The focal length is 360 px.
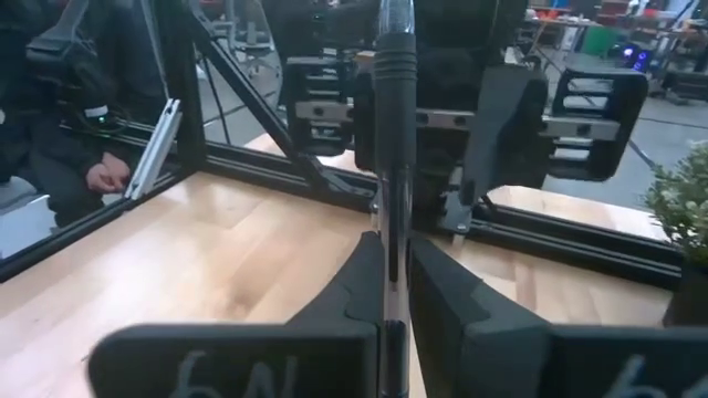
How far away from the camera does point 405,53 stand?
9.0cm

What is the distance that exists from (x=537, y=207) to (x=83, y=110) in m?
0.74

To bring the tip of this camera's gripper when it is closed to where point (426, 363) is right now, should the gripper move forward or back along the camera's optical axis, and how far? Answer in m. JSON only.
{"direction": "back", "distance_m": 0.033}

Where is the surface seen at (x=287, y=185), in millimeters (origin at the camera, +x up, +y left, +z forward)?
(18, 93, 501)

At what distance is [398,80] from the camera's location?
0.09m

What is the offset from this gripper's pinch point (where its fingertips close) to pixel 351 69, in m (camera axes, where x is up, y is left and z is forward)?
(0.092, 0.012, 0.096)

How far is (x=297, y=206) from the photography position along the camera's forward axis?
47.8 centimetres

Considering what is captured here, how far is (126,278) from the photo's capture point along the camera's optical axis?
1.136ft

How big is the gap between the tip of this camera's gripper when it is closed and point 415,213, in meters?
0.34

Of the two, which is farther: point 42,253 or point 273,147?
point 273,147

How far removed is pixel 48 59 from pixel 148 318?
515mm

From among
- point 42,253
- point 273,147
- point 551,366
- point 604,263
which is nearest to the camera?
point 551,366

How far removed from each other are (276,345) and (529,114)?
0.17m

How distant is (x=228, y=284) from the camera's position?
348 mm

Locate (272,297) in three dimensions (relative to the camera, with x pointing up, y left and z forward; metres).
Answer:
(-0.094, 0.077, 0.338)

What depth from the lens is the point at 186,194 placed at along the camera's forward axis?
0.48 m

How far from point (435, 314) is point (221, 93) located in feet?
1.82

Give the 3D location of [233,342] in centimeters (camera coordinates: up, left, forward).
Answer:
(-1.4, 1.2, 3.5)

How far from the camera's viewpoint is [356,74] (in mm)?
204

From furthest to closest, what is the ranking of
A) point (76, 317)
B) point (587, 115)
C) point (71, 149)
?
point (71, 149) → point (76, 317) → point (587, 115)

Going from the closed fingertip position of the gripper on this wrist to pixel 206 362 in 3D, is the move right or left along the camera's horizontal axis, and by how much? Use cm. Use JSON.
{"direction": "left", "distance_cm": 2.5}

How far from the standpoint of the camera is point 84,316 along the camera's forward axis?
304mm

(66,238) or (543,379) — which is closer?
(543,379)

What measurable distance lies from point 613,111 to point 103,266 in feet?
1.44

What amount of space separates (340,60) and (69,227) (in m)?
0.38

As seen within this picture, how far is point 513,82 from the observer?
0.17 meters

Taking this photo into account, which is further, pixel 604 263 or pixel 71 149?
pixel 71 149
